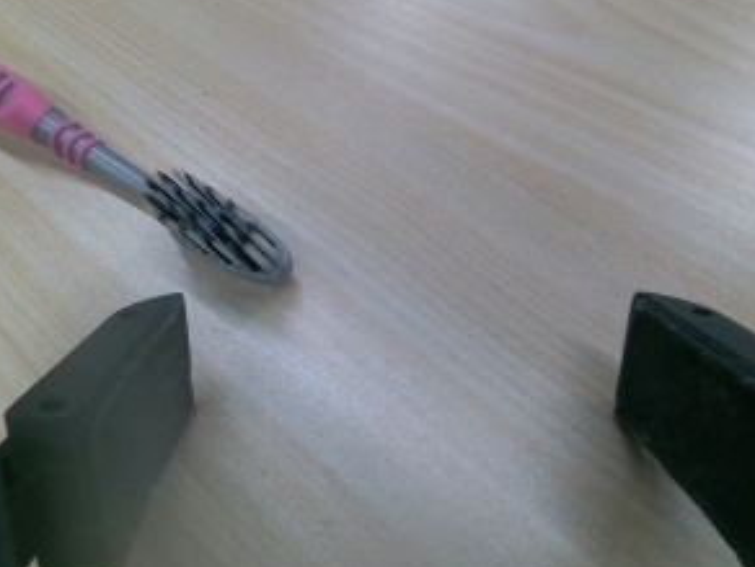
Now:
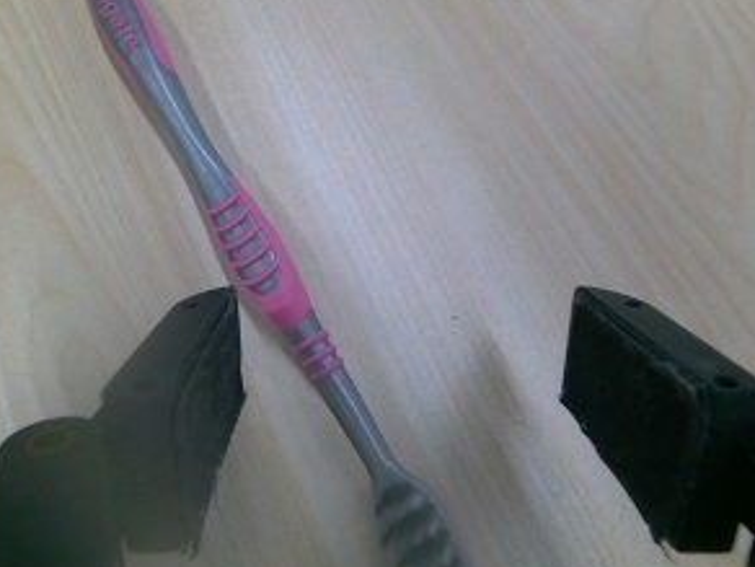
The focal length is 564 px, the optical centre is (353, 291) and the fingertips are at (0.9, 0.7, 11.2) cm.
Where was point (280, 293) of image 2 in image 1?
[16, 101]
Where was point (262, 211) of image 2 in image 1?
out of view
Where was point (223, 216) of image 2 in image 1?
out of view
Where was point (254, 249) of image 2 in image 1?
out of view
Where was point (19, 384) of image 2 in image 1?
out of view
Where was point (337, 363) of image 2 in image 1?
[94, 141]
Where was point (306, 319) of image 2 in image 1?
[47, 116]
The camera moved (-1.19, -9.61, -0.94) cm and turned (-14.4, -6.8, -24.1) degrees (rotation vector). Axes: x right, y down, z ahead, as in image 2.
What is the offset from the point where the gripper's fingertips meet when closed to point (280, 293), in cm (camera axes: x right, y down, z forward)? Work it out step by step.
Match in image 1: (16, 101)
Lens distortion: small
With the camera's turn undone = (16, 101) rotated by (14.4, 6.8, 24.1) degrees = (201, -182)
Disparity in y = -182 - 293 = -475 px
Pixels from centre = -182 - 291 = -473 px
Depth = (focal length * move down - pixels from centre * move ahead) / disparity = (564 * (-9.61) - (-473) * (-0.94)) / (-475) = (-5420.04 - 444.62) / (-475) = -5864.66 / (-475) = 12.3 cm
Right of the camera = (x - centre x) * depth / focal length = (280 - 353) * 12.3 / 564 = -1.6 cm
Down from the camera = (y - centre y) * depth / focal length = (293 - 291) * 12.3 / 564 = 0.0 cm
Offset = (right, down, depth) - fingertips = (-1.6, 0.0, 12.3) - (0.9, 0.7, 11.2) = (-2.5, -0.7, 1.1) cm
Between the fingers? maybe
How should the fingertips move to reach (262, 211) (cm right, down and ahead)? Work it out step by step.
Match in image 1: out of view, so can't triangulate
Depth ~ 13.1 cm
Right of the camera = (x - centre x) * depth / focal length = (262 - 353) * 13.1 / 564 = -2.1 cm
Down from the camera = (y - centre y) * depth / focal length = (211 - 291) * 13.1 / 564 = -1.9 cm
Offset = (right, down, depth) - fingertips = (-2.1, -1.9, 13.1) - (0.9, 0.7, 11.2) = (-3.0, -2.6, 1.9) cm
Between the fingers? no
